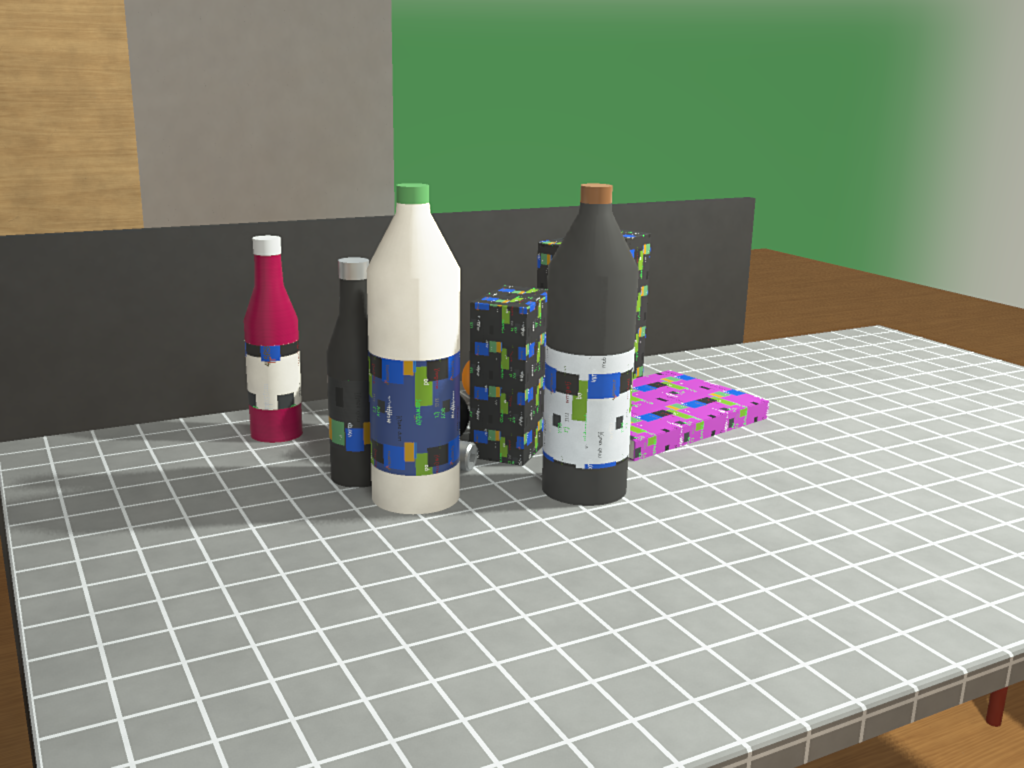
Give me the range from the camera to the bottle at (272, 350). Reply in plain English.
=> Maybe 45.2in.
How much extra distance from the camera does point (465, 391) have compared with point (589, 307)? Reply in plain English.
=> Around 16.3in, I think.
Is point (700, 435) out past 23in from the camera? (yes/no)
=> Yes.
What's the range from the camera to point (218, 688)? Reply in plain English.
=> 28.1in from the camera.
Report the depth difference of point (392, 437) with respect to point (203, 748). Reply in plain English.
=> 12.9in farther.
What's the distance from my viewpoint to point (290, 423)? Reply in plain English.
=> Looks like 46.5in.
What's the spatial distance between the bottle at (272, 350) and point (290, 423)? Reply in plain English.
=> Around 3.6in, point to point.
